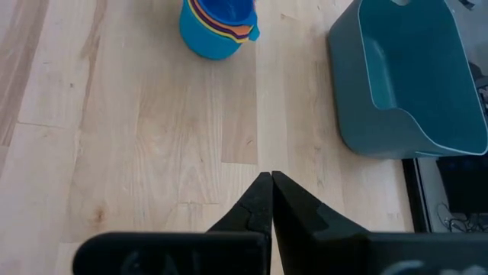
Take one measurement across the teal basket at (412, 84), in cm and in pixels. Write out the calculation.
Real size: about 20.8 cm
Edge pixels: (332, 81), (471, 74)
Apparent size = sqrt((471 - 332)^2 + (81 - 74)^2) = 139 px
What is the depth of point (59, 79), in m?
0.23
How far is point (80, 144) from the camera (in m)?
0.22
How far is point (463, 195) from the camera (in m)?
1.87
